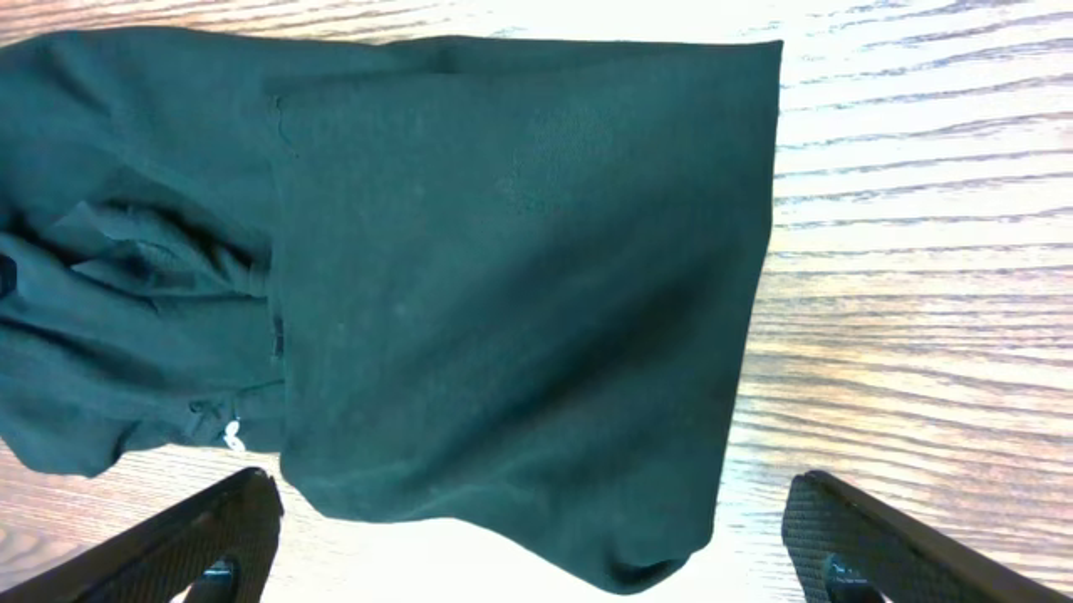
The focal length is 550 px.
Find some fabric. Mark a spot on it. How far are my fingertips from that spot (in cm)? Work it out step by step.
Where the fingertips would meet: at (530, 498), depth ~ 9.5 cm
Fabric: at (396, 250), depth ~ 22.3 cm
Forward = object depth - fingertip depth = 22.3 - 9.5 = 12.8 cm
Right of the fingertips ~ -5.5 cm
Down from the fingertips ~ -5.5 cm
Distance = sqrt(forward**2 + right**2 + down**2) = sqrt(12.8**2 + (-5.5)**2 + (-5.5)**2) = 15.0 cm
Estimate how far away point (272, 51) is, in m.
0.223
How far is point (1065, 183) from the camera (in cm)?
17.1
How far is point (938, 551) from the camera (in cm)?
6.3
